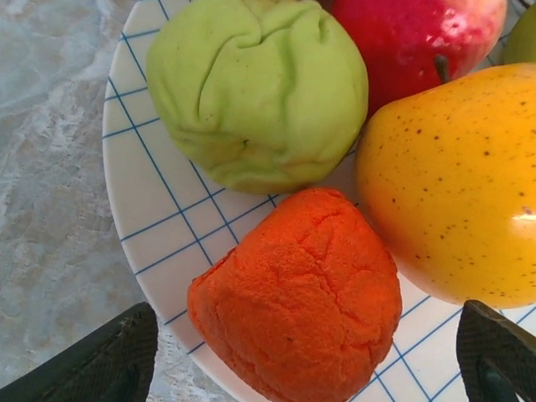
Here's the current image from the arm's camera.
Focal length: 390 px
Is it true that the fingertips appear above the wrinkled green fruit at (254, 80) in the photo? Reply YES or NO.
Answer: NO.
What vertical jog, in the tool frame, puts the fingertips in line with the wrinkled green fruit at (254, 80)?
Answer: It's 5.3 centimetres up.
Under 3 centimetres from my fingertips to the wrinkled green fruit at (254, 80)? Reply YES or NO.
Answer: NO
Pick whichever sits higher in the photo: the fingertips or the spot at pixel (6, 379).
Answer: The fingertips are higher in the photo.
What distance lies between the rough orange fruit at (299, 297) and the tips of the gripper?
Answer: Distance is 1.0 centimetres.
